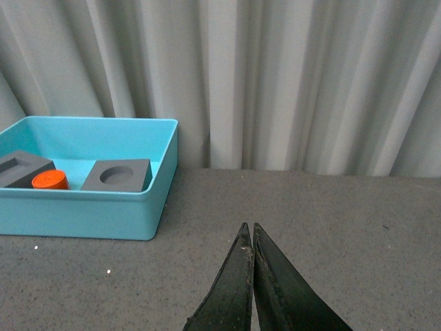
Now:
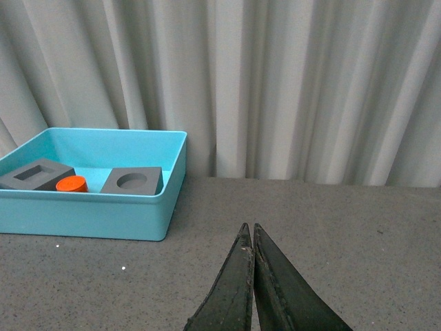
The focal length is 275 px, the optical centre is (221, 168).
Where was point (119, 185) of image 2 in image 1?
[103, 180]
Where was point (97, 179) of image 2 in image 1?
[79, 173]
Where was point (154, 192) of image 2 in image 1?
[141, 188]
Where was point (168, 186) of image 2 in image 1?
[157, 180]
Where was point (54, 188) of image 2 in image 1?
[30, 185]
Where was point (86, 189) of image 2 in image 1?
[66, 186]
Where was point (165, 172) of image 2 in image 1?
[154, 163]
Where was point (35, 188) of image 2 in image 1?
[8, 185]
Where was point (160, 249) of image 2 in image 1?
[149, 249]
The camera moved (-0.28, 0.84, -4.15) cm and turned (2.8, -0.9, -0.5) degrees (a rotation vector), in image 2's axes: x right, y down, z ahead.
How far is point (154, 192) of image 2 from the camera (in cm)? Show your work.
Same point in image 1: (141, 188)
Lens distortion: small
Corrected for the turn = (141, 188) rotated by (-2.8, 0.9, 0.5) degrees = (145, 201)
Shift in x = 145 - 154 = -9 px, too small to triangulate
Depth ≈ 43.9 cm
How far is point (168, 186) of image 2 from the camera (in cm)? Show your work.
Same point in image 1: (157, 180)
Lens distortion: small
Corrected for the turn = (157, 180) rotated by (-2.8, 0.9, 0.5) degrees = (161, 193)
Shift in x = 161 - 168 = -7 px, too small to triangulate
Depth ≈ 43.5 cm
